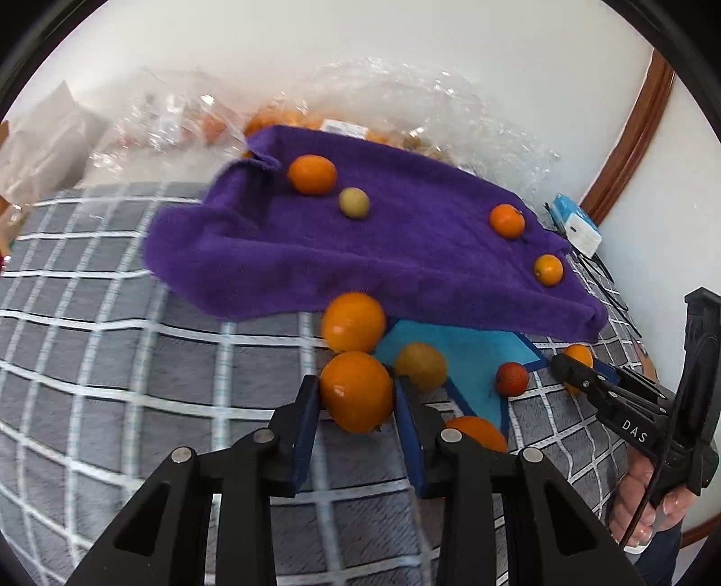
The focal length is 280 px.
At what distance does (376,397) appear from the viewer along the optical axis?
107 millimetres

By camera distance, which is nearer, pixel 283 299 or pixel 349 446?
pixel 349 446

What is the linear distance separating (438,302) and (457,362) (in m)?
0.041

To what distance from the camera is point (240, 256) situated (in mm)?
115

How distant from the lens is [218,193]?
0.141m

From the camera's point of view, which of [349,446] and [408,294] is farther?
[408,294]

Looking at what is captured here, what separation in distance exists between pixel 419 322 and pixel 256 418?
0.366 ft

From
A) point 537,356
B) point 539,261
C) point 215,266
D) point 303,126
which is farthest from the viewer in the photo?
point 303,126

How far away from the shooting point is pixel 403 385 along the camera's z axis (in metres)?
0.107

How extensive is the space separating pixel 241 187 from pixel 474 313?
0.170 metres

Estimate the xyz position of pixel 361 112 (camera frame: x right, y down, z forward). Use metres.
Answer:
(0.007, -0.278, 0.310)

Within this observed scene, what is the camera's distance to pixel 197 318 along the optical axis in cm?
13.1

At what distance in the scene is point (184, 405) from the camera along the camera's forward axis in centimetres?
10.3

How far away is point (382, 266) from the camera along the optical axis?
14.0 cm

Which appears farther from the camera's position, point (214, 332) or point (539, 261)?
point (539, 261)

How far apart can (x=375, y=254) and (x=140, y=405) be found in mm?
173

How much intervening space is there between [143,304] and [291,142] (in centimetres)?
21.4

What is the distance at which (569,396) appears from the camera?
0.173 m

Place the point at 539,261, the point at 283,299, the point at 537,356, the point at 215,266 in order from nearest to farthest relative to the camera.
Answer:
the point at 215,266 → the point at 283,299 → the point at 537,356 → the point at 539,261

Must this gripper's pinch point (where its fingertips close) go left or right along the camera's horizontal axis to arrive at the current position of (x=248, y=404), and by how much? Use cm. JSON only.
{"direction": "left", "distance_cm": 4.9}

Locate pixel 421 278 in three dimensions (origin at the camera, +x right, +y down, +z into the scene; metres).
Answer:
(0.035, -0.018, 0.146)

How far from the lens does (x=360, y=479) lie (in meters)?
0.107

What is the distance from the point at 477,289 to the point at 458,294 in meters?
0.014

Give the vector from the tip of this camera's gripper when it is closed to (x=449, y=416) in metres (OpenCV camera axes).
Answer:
(0.051, 0.022, 0.010)

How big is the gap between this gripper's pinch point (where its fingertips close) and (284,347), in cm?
4.1

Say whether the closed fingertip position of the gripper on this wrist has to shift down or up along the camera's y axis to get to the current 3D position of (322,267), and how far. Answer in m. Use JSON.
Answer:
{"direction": "up", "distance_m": 0.057}

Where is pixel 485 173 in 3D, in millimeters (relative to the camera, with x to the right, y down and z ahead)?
(186, -202, 333)
